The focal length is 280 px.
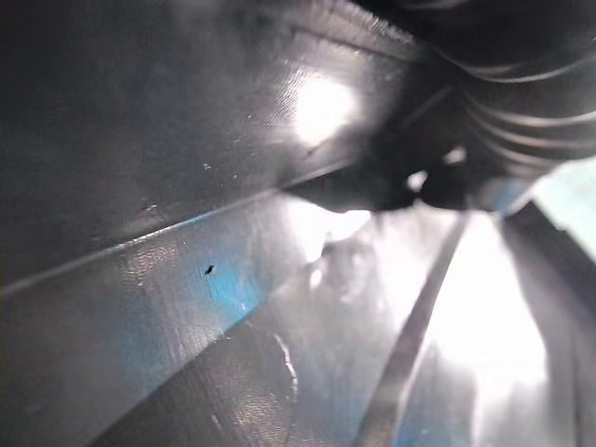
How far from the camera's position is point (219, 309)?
0.070 metres

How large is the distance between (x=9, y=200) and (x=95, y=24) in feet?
0.096

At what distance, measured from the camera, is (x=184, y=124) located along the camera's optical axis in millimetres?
48

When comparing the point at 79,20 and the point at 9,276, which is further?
the point at 9,276

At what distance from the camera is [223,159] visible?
6.1 centimetres

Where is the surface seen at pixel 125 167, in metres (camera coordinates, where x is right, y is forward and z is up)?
(-0.031, 0.048, 0.011)

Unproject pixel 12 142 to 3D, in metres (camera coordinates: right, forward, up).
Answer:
(-0.037, 0.035, 0.011)

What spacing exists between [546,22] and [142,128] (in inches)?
2.48

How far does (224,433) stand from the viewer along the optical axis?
0.060m

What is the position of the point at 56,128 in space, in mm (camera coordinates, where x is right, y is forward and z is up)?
(-33, 37, 14)

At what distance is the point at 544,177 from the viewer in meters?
0.071

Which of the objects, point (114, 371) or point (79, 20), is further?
point (114, 371)

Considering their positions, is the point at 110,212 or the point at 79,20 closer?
the point at 79,20

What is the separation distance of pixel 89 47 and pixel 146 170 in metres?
0.023

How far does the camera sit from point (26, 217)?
0.045 m

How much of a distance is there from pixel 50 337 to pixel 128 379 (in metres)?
0.015

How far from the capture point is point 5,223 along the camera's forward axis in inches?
1.70

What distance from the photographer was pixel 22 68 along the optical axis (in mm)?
30

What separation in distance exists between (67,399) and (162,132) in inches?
1.87

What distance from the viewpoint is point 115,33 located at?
0.032m
